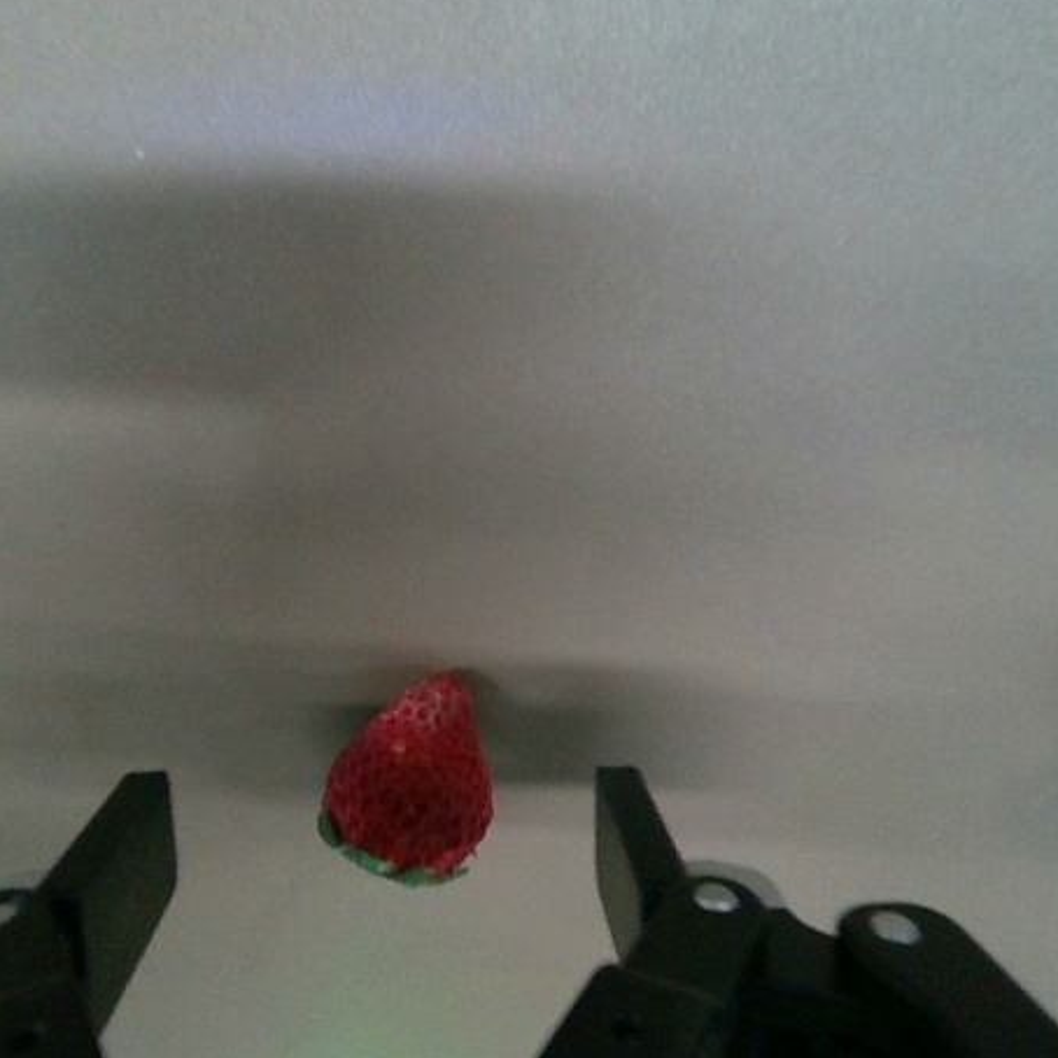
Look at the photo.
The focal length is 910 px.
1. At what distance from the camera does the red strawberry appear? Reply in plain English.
I'd say 15.4cm.
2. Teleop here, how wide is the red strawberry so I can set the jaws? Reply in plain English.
2.8cm or so.
